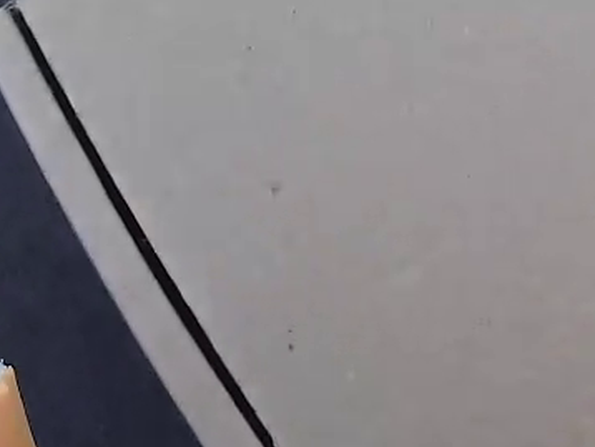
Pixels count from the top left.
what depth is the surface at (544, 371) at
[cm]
approximately 12.8 cm
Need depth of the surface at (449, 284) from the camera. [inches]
approximately 5.1 in
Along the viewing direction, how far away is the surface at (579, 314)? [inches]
approximately 5.2 in
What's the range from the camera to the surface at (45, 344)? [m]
approximately 0.199 m
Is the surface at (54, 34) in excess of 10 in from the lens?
no
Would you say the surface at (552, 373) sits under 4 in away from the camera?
no
